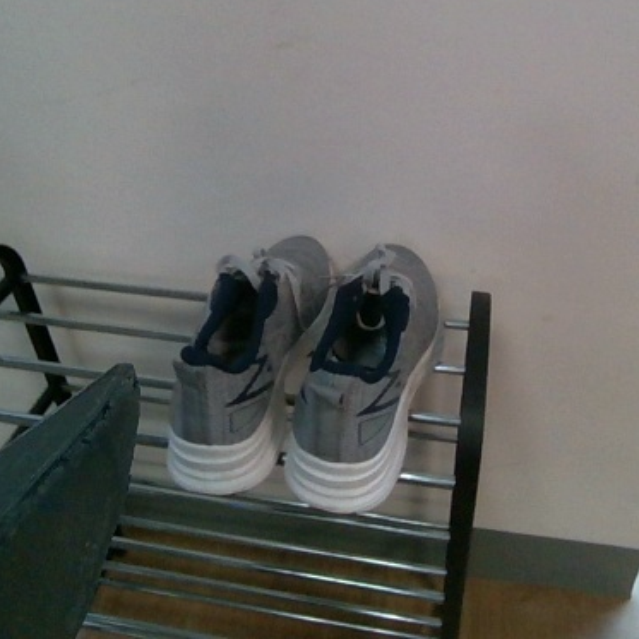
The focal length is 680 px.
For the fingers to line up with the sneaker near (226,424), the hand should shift 10.4 centimetres left.
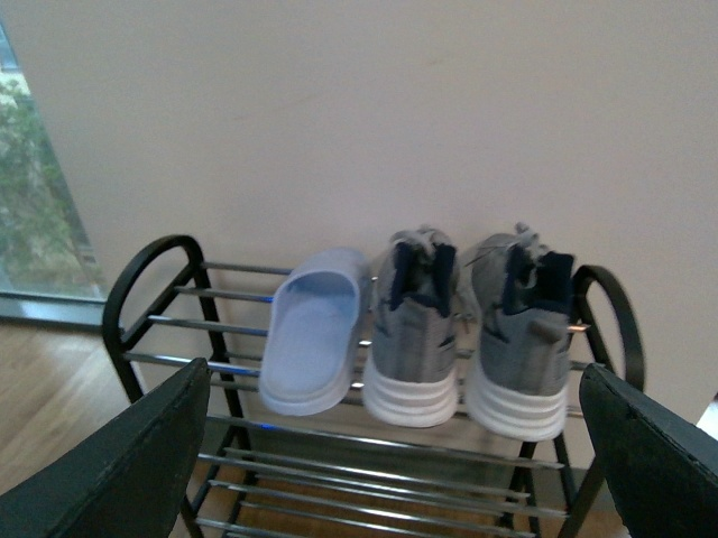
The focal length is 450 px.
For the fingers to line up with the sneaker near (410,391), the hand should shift 3.4 centimetres right.
